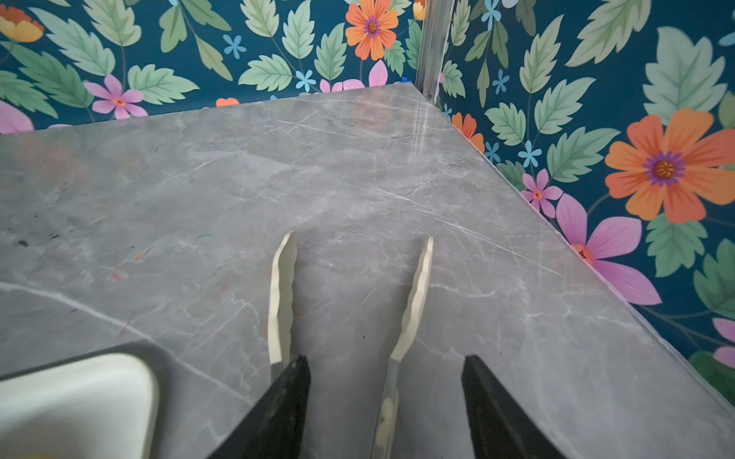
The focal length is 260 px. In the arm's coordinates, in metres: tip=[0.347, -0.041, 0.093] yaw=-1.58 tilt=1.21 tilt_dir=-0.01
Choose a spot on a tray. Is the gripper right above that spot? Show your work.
Tray: at (79, 397)
Where the gripper would land: (380, 403)
Offset right in the image ≈ -0.176 m
Offset up in the image ≈ 0.006 m
Image right, in the arm's axes = (cos(yaw), sin(yaw)) = (cos(-1.58), sin(-1.58)) = (-0.009, -1.000)
Image up, in the arm's axes = (-sin(yaw), cos(yaw)) = (1.000, -0.009)
Move = offset right × image right + offset up × image up = -0.176 × (-0.009, -1.000) + 0.006 × (1.000, -0.009) = (0.008, 0.176) m
New position = tip + move = (0.347, -0.041) + (0.008, 0.176) = (0.355, 0.135) m
Distance to move = √(0.008² + 0.176²) = 0.176 m
Lined up (within 0.02 m)? 0.176 ≥ 0.02, so no
